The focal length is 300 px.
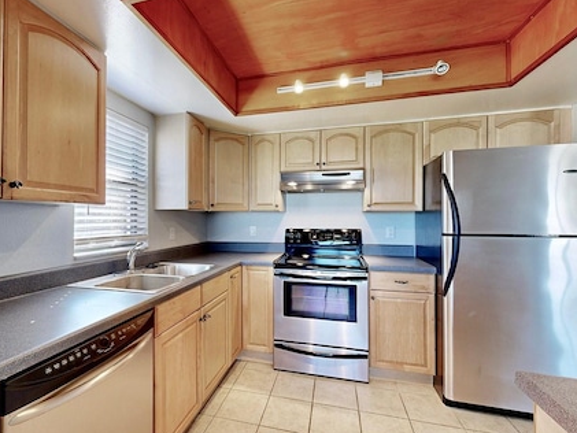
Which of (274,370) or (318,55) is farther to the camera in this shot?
(274,370)

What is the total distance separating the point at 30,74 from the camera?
1.08m

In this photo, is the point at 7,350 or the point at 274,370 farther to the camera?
the point at 274,370

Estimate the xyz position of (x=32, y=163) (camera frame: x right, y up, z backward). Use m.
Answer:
(-1.01, 0.21, -1.09)

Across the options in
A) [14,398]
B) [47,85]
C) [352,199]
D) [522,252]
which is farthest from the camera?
[352,199]

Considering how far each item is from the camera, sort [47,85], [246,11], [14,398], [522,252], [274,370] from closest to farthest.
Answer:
[14,398], [47,85], [246,11], [522,252], [274,370]

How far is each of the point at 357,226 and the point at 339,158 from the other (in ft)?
2.33

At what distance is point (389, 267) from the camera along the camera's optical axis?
2.45 m

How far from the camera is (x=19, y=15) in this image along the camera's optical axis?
41.2 inches

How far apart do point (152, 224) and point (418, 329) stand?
2.24 metres

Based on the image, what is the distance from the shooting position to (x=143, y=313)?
1.30 meters

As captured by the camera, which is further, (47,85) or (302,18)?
(302,18)

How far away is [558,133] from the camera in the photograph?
8.36ft

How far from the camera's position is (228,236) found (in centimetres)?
329

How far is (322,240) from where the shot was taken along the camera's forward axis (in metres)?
3.03

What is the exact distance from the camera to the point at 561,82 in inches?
83.4

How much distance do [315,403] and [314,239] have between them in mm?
1414

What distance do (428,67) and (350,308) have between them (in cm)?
181

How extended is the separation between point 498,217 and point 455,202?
26 centimetres

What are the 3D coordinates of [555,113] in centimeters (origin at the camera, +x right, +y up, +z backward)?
(201, 79, -254)

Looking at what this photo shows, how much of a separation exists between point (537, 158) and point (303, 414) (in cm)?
219

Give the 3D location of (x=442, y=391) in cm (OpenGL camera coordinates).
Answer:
(106, -124, -227)

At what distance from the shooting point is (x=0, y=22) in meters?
0.98
